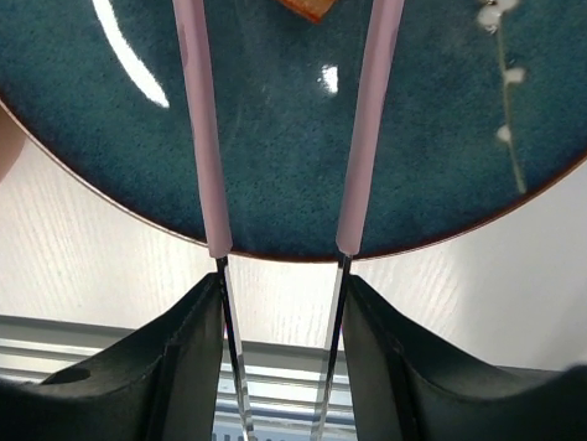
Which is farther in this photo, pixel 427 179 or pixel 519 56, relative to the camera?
pixel 427 179

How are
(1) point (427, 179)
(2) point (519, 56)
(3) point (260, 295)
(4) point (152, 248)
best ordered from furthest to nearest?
(3) point (260, 295)
(4) point (152, 248)
(1) point (427, 179)
(2) point (519, 56)

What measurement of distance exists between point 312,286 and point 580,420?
0.225m

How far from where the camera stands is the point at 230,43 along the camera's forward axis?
16.4 centimetres

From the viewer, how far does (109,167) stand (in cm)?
18.0

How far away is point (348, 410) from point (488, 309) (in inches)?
5.44

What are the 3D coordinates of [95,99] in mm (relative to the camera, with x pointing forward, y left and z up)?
(169, 69, 42)

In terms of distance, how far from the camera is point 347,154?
18.6 centimetres

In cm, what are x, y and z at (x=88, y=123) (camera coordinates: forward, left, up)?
(17.2, 7.3, 3.5)

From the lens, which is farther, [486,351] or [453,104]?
[486,351]

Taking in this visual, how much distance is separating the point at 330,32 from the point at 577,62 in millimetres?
77

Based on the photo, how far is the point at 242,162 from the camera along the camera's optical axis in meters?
0.189

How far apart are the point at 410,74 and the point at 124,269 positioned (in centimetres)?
17.7

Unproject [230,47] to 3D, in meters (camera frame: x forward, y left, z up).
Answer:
(0.165, 0.021, 0.059)

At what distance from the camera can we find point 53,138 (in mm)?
170

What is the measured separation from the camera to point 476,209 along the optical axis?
0.593 ft

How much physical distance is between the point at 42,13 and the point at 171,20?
3.9 cm

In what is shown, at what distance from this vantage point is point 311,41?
16.2 centimetres

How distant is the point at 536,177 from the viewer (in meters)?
0.169

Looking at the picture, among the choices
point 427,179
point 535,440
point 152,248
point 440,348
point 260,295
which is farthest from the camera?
point 260,295

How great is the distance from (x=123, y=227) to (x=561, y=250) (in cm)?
21.2

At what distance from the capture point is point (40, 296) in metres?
0.280
